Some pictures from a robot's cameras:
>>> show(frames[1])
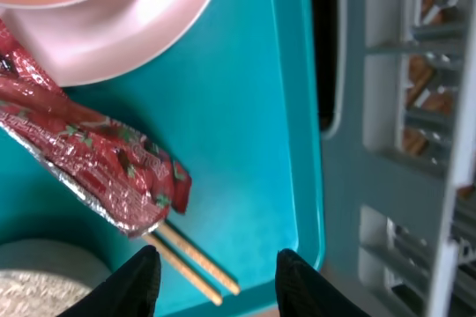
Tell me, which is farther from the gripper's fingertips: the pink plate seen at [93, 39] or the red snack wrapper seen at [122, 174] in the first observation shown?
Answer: pink plate
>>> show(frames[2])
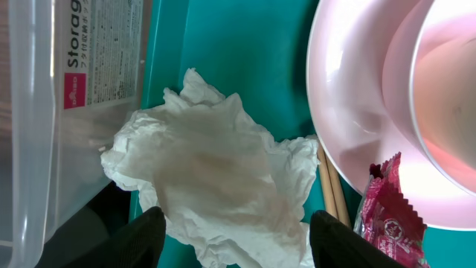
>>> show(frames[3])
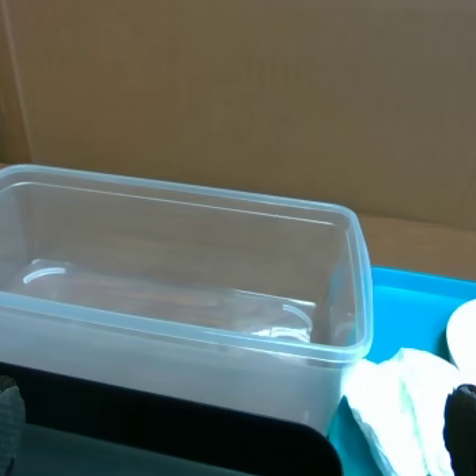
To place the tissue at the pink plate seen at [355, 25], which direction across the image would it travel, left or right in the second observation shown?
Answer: right
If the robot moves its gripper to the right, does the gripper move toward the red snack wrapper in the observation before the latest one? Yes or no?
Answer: Yes.
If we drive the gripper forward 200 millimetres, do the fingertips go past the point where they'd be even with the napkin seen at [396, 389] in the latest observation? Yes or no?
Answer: Yes.
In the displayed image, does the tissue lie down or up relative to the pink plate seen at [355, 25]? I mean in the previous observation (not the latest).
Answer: down
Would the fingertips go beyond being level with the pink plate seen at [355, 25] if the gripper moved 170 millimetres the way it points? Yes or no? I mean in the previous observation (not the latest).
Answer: Yes.
